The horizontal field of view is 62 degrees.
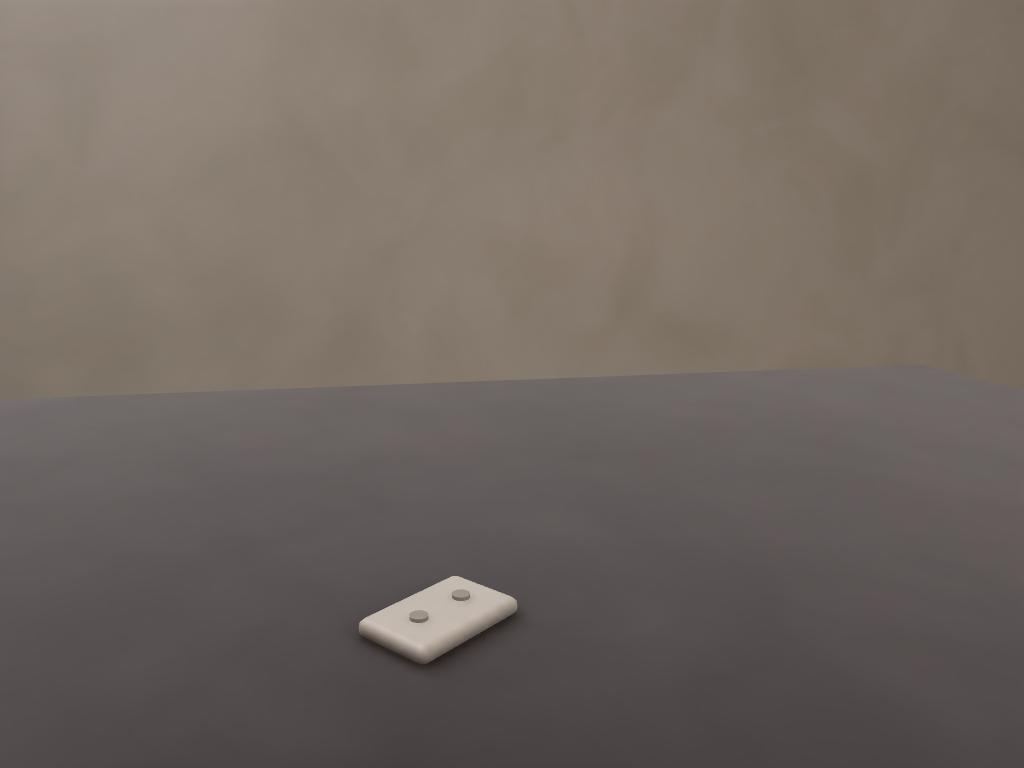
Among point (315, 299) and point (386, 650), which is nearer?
point (386, 650)

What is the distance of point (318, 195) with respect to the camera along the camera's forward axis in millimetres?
2090

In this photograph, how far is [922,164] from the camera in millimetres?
2560

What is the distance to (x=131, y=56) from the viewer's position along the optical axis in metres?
1.92

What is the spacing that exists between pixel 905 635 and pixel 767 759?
0.07 m

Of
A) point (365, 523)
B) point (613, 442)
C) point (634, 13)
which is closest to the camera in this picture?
point (365, 523)

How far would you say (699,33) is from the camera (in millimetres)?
2278

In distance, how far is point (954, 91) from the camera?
8.328 ft

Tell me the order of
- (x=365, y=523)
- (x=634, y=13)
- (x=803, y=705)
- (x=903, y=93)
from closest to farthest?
(x=803, y=705), (x=365, y=523), (x=634, y=13), (x=903, y=93)

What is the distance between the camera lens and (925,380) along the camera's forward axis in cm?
50.6

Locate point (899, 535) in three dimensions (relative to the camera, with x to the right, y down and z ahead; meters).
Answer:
(0.120, 0.047, 0.263)

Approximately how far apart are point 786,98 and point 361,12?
119.4 centimetres

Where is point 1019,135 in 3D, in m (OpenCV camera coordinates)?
(1.581, -0.774, 2.637)

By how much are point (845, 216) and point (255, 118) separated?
1.69 m

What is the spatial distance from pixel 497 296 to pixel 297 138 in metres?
0.64

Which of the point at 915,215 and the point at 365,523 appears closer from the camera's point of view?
the point at 365,523

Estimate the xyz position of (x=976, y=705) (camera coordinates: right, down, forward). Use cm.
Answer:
(9.5, 6.6, 17.3)

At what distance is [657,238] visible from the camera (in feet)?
7.77

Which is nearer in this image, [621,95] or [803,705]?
[803,705]

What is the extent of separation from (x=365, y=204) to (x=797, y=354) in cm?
136.4

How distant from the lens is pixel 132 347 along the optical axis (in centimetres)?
204.2

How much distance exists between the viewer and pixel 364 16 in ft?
6.68

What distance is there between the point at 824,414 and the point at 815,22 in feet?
7.58
